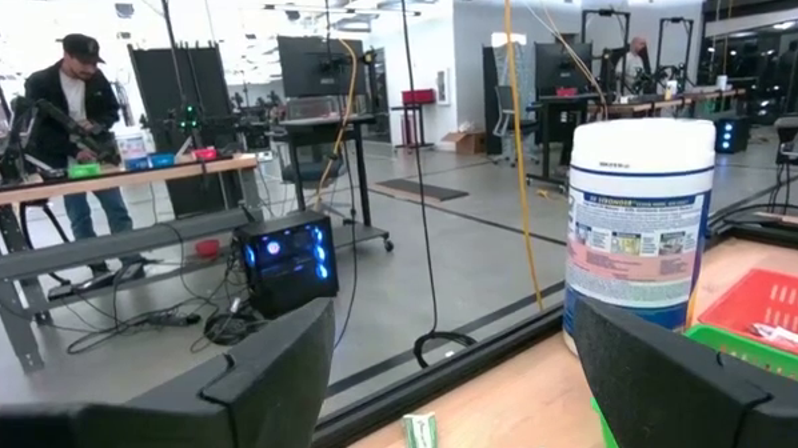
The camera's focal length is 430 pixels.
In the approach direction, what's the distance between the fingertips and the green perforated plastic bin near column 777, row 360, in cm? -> 15.8 centimeters.
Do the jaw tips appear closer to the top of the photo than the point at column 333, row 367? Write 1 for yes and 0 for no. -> 1.
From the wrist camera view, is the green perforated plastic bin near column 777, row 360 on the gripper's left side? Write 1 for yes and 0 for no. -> 0
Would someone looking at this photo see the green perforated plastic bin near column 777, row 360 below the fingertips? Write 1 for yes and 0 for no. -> 1.
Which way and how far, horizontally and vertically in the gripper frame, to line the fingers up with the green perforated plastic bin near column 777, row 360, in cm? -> Right by 24.7 centimeters, then down by 13.0 centimeters.
